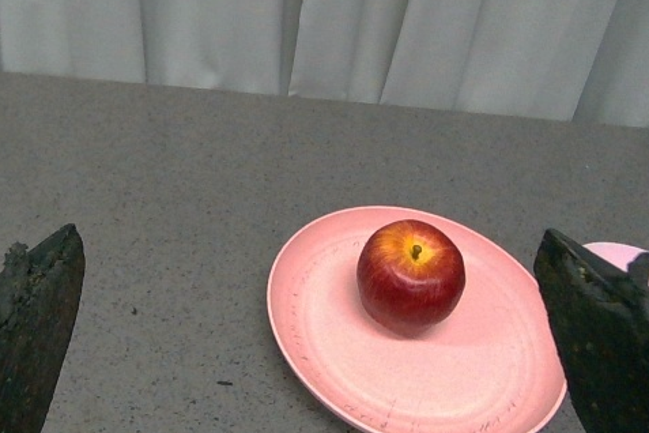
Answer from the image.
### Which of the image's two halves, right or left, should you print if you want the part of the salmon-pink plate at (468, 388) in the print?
right

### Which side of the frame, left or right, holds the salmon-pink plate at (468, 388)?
right

